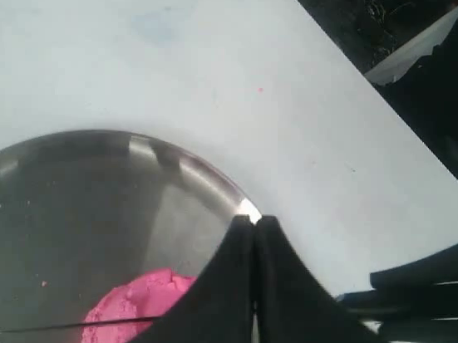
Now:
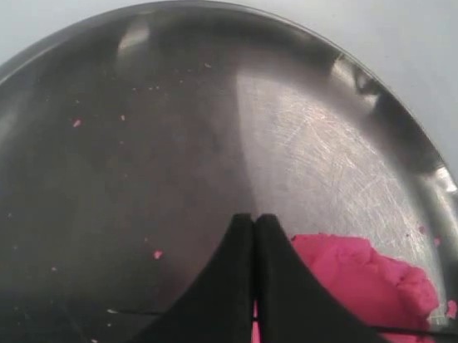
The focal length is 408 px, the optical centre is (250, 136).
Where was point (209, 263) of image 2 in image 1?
on the gripper
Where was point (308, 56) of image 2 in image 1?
[157, 160]
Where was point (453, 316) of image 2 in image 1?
hidden
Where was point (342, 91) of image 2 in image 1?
[186, 180]
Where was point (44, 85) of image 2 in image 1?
out of view
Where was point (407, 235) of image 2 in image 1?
hidden
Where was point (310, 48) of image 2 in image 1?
[157, 155]
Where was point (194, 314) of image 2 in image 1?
on the gripper
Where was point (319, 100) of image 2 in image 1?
[169, 187]
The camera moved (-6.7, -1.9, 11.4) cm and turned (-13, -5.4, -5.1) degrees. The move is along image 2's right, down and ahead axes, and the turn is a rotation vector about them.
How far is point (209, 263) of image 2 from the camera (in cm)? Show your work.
Match in image 1: it moves with the camera, so can't triangulate
Depth by eye ≈ 8.8 cm
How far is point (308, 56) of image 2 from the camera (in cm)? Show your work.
Match in image 1: (157, 160)
Lens distortion: small
Corrected for the turn = (157, 160) rotated by (13, 5.4, 5.1) degrees = (198, 60)
Parallax in x = 198 - 308 = -110 px
Pixels from centre = 198 - 250 = -52 px
Depth = (focal length * move right - pixels from centre * move ahead) / parallax = (408 * (-6.7) - (-52) * 11.4) / (-110) = (-2733.6 - (-592.8)) / (-110) = -2140.8 / (-110) = 19.5 cm
